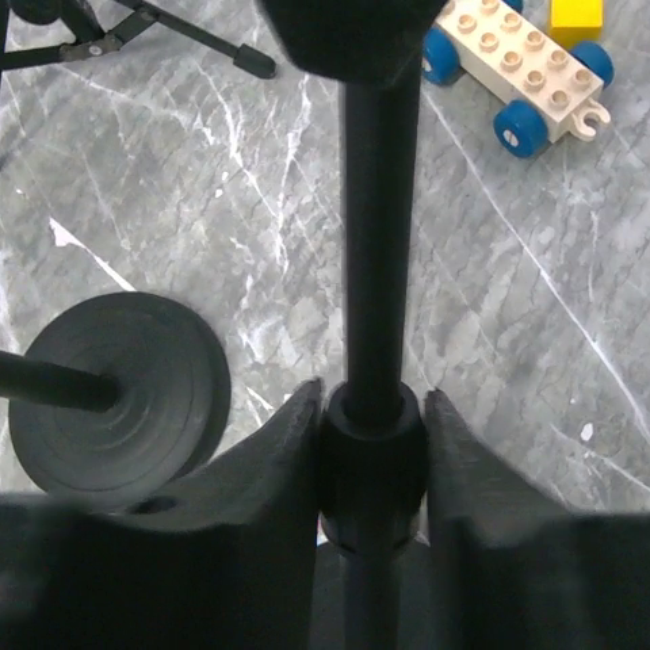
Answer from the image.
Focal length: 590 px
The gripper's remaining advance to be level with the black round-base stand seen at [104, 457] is 45 mm.
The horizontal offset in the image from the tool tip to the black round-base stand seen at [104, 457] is 137 mm left.
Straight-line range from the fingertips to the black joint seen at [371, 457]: 34 mm.
